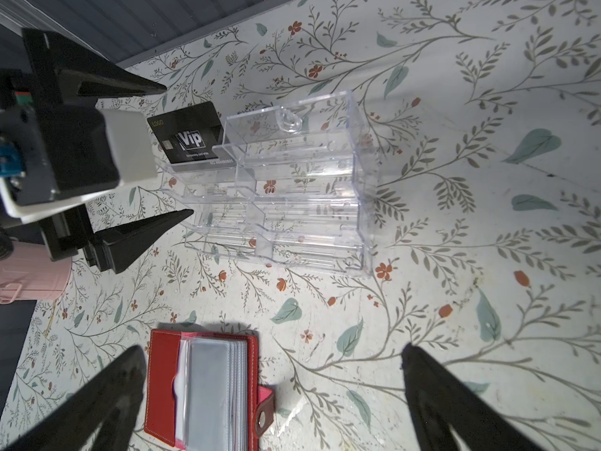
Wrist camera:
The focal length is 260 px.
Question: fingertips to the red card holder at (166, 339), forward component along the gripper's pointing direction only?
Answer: 15.3 centimeters

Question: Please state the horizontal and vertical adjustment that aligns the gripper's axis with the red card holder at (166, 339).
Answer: left by 13.6 centimeters, down by 17.6 centimeters

